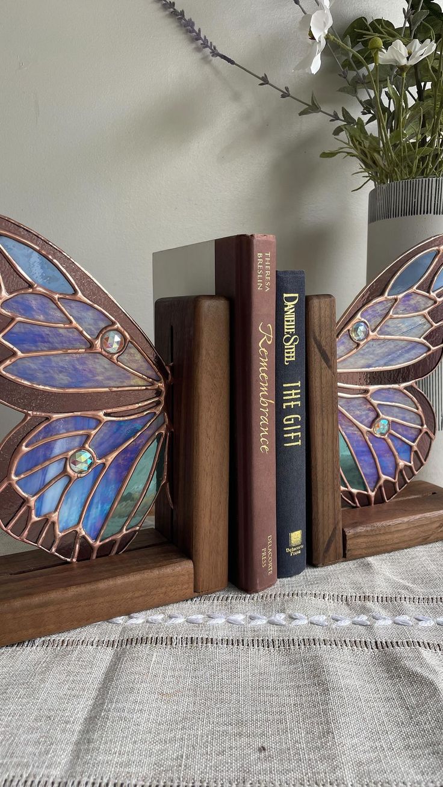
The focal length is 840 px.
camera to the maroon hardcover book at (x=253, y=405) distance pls 50.7 centimeters
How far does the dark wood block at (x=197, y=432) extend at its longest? 17.7 centimeters
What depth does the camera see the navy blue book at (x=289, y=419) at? 52.8 centimeters
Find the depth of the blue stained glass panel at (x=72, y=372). 48.8 centimeters
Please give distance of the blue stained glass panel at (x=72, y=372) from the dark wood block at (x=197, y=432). 8.1 centimeters
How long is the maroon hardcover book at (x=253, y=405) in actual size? 21.6 centimeters
